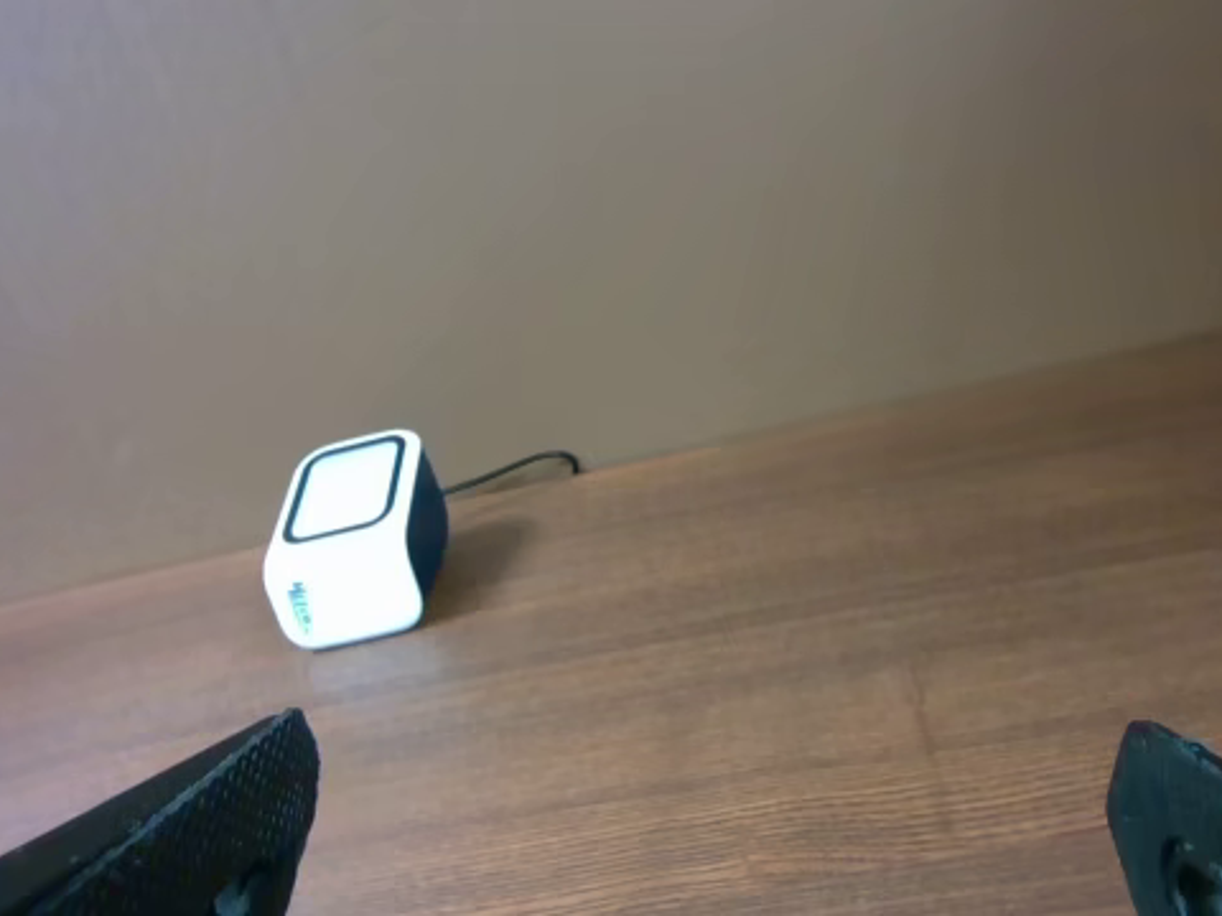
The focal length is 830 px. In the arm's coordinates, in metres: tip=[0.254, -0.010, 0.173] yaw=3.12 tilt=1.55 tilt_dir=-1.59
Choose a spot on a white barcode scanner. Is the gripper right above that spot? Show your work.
White barcode scanner: at (360, 535)
Going straight down, the gripper lands: below the image
Gap right in the image ≈ -0.242 m
Gap up in the image ≈ 0.344 m
Image right, in the arm's axes = (cos(yaw), sin(yaw)) = (cos(3.12), sin(3.12)) = (-1.000, 0.022)
Image up, in the arm's axes = (-sin(yaw), cos(yaw)) = (-0.022, -1.000)
Move = gap right × image right + gap up × image up = -0.242 × (-1.000, 0.022) + 0.344 × (-0.022, -1.000) = (0.234, -0.349) m
Target = tip + move = (0.254, -0.010) + (0.234, -0.349) = (0.488, -0.359) m
Length of the move = √(0.234² + (-0.349)²) = 0.420 m
Lined up (within 0.02 m)? 0.420 ≥ 0.02, so no
